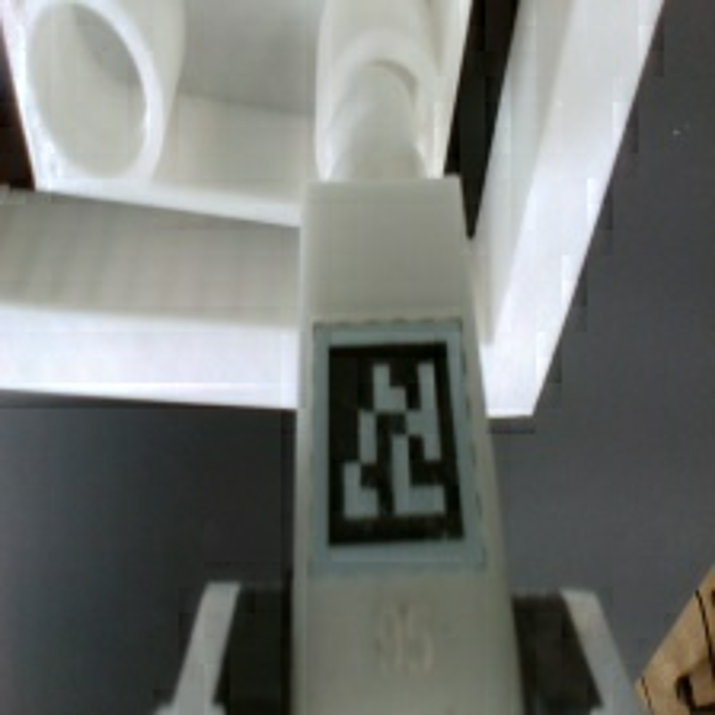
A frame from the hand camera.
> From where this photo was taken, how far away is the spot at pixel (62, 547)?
0.234 m.
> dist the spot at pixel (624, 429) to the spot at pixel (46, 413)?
0.237 m.
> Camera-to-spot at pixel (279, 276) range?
0.155 m.
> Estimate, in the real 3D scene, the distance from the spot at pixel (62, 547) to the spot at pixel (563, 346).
0.226 m.
